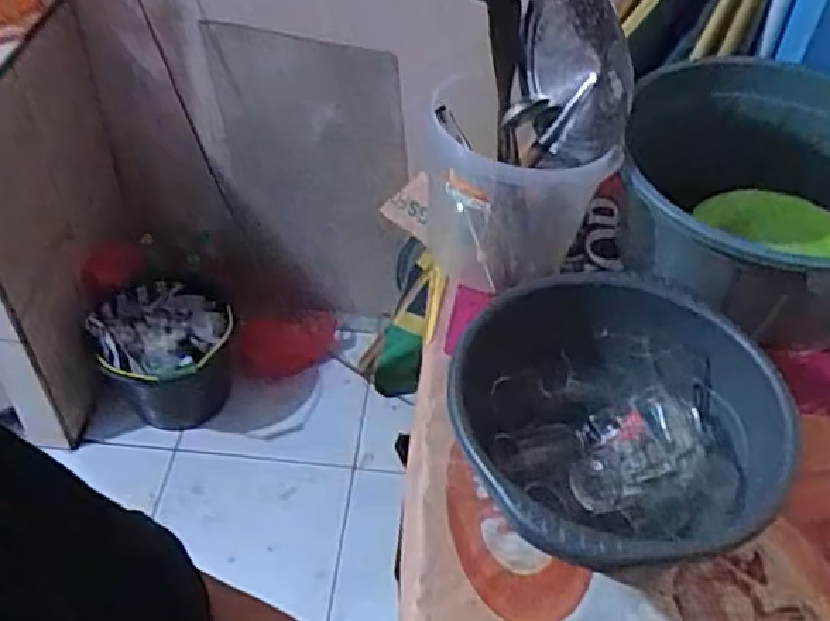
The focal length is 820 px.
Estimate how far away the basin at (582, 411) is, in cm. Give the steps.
Opposite edges: (449, 420), (798, 420)
True span ≈ 37.5 cm
Span in the image = 798 - 449 = 349 px
Distance = focal length * true span / span in the image = 820 * 37.5 / 349 = 88.1 cm
